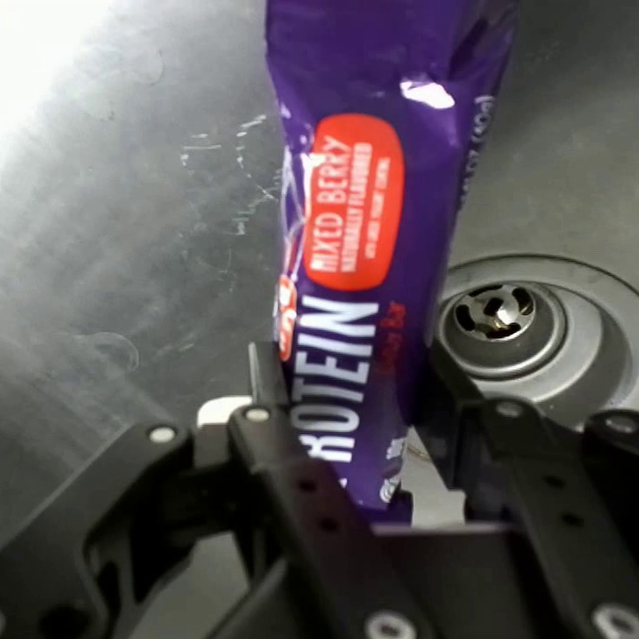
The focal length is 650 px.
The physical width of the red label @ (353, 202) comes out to 0.018 m.
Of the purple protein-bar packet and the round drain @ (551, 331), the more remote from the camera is the round drain.
